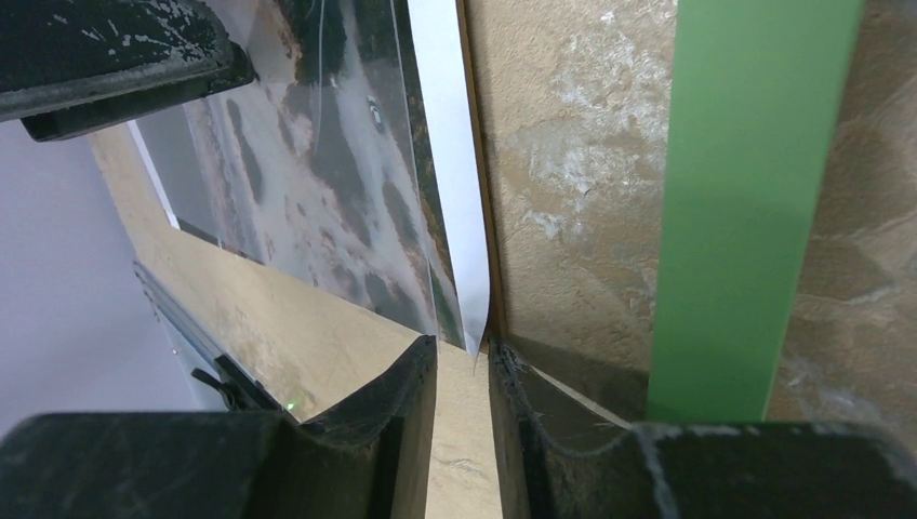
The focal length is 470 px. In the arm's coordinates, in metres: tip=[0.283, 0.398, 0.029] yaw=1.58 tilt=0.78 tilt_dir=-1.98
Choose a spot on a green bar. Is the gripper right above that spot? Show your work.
Green bar: at (762, 49)
Spot straight below the gripper: (476, 337)
Gap right in the image ≈ 0.063 m
Gap up in the image ≈ 0.090 m
Image right, in the arm's axes = (cos(yaw), sin(yaw)) = (cos(1.58), sin(1.58)) = (-0.009, 1.000)
Image up, in the arm's axes = (-sin(yaw), cos(yaw)) = (-1.000, -0.009)
Move = gap right * image right + gap up * image up = 0.063 * (-0.009, 1.000) + 0.090 * (-1.000, -0.009) = (-0.091, 0.062) m
Goal = tip + move = (0.283, 0.398) + (-0.091, 0.062) = (0.192, 0.460) m
Length of the move = sqrt((-0.091)^2 + 0.062^2) = 0.110 m
Lined up (within 0.02 m)? 0.110 >= 0.02, so no
